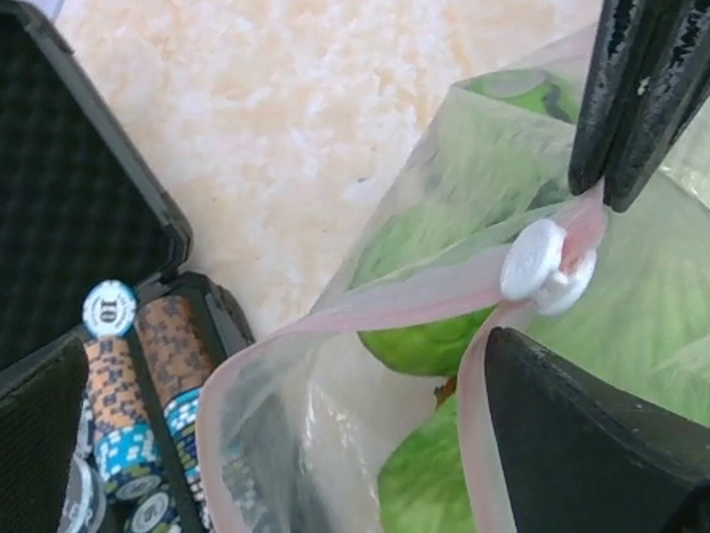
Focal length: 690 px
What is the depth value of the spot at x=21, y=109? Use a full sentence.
From the lens, the spot at x=21, y=109 is about 449 mm away.
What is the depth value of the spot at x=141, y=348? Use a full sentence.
From the lens, the spot at x=141, y=348 is about 441 mm away.
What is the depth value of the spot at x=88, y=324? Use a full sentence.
From the lens, the spot at x=88, y=324 is about 452 mm away.
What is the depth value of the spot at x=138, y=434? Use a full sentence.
From the lens, the spot at x=138, y=434 is about 403 mm away.
